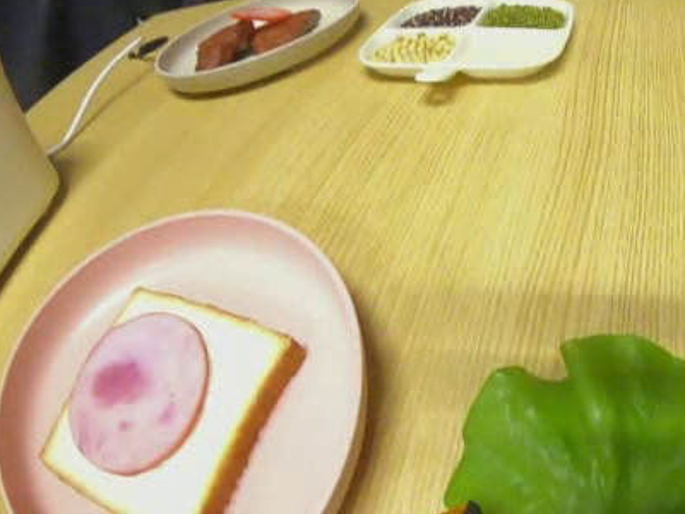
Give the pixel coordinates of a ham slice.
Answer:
(137, 391)

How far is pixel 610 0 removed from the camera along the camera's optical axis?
453mm

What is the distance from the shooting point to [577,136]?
1.026ft

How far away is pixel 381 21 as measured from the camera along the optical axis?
1.708 ft

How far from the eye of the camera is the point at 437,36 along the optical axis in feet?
1.379

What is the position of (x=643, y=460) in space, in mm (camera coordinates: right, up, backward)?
(80, -67, -132)

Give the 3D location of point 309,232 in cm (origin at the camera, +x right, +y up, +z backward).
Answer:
(-1.9, 1.5, -31.2)

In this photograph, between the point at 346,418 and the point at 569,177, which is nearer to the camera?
the point at 346,418

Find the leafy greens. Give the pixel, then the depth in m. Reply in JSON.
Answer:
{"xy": [615, 509], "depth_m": 0.128}

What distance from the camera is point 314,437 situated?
212 mm

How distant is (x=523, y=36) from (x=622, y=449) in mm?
367

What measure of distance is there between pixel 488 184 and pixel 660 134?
11.4 centimetres

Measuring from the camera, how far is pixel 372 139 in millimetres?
361

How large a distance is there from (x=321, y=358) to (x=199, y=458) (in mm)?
71

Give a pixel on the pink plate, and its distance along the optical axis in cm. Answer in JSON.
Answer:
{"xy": [290, 473], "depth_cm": 20.5}

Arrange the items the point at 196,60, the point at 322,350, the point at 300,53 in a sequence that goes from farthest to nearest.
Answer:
1. the point at 196,60
2. the point at 300,53
3. the point at 322,350

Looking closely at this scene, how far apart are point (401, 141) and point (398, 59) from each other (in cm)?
10.7

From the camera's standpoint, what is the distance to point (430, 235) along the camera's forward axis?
283 millimetres

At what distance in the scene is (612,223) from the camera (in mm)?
254

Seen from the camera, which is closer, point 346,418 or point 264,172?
point 346,418

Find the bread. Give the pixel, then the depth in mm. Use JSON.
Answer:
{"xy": [228, 432], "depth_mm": 214}
